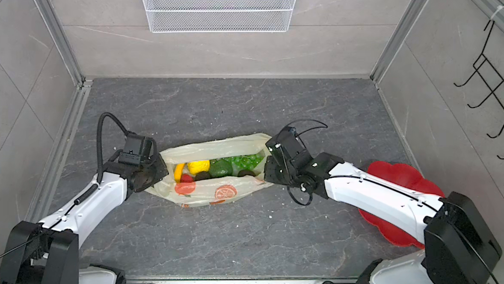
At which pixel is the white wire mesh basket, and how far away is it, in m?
(168, 7), 0.903 m
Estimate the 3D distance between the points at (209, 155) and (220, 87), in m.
0.396
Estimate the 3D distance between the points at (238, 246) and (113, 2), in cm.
83.3
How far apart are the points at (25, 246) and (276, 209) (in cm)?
65.4
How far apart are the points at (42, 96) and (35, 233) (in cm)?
68.3
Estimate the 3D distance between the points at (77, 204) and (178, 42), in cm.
76.6
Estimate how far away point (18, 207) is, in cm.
90.1
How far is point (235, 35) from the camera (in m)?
1.118
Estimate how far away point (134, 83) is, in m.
1.220
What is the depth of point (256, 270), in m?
0.797
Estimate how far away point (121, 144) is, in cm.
104.3
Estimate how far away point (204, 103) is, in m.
1.153
